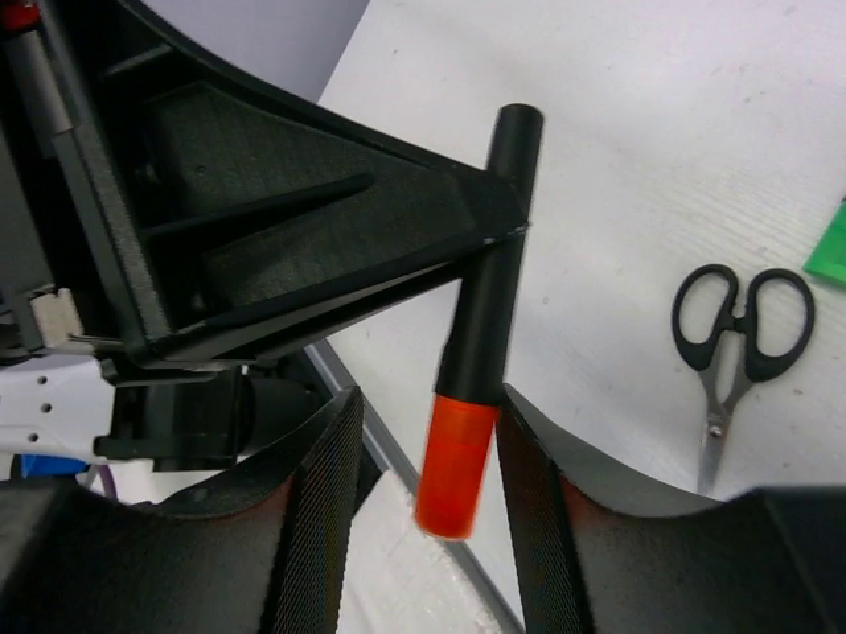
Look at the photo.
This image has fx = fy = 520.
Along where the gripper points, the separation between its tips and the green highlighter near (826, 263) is 3 inches.
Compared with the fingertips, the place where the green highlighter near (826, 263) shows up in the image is higher.
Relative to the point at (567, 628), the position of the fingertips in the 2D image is higher.
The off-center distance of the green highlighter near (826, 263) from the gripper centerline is 6 inches to the right.
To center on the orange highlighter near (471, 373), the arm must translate right.
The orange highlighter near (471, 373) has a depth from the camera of 5 inches.
